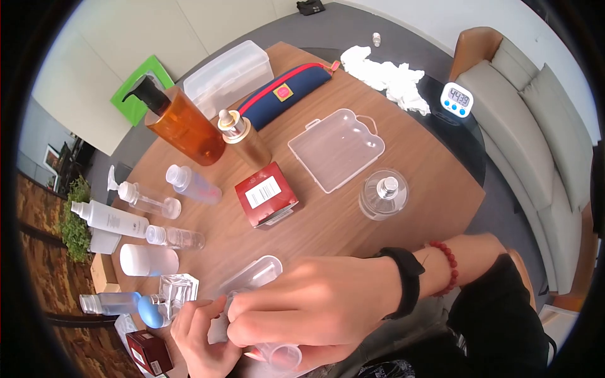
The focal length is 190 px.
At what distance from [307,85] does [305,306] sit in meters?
0.32

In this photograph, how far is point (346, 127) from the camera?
281 mm

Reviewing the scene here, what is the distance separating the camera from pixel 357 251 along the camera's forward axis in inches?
9.14

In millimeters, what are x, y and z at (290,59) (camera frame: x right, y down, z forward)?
(-45, -291, 361)

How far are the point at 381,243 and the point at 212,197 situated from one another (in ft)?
0.85

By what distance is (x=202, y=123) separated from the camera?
9.43 inches

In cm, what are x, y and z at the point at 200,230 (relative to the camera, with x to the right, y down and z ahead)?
(-17.6, 6.5, 26.9)

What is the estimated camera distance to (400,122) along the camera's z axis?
277mm

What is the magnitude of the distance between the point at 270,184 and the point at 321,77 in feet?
0.75

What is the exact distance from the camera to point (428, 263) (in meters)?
0.15

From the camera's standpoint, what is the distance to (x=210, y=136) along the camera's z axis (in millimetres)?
273

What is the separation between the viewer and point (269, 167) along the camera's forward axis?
0.23 m

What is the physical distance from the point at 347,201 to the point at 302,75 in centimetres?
22.5

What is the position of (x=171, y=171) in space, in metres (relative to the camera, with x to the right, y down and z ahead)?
(-0.166, -0.021, 0.186)

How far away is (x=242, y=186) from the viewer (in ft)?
0.74

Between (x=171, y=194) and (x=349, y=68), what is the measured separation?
0.42m

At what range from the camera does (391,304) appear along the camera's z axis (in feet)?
0.41
